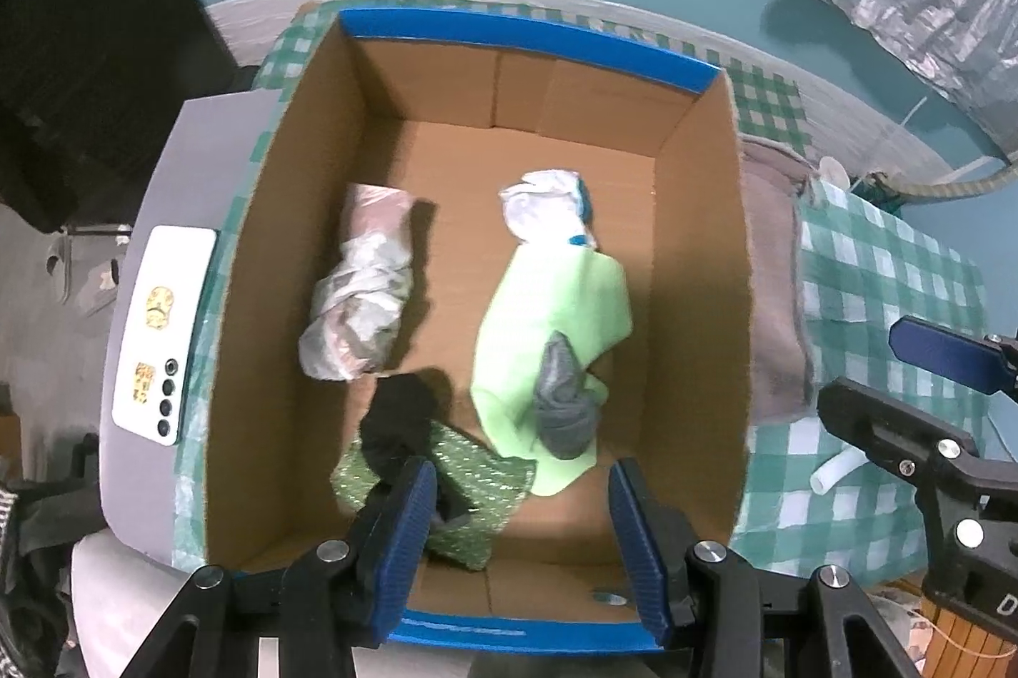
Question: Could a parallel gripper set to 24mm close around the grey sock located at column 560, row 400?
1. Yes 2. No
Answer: 2

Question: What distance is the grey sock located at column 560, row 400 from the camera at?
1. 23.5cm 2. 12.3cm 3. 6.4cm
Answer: 1

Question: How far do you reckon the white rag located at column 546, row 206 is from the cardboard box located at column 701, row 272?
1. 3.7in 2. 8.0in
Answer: 1

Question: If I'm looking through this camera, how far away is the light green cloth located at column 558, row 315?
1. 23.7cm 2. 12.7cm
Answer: 1

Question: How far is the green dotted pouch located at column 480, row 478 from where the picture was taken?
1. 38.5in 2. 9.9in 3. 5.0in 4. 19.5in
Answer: 2

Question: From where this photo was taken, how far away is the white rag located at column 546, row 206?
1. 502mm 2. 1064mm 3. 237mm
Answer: 3

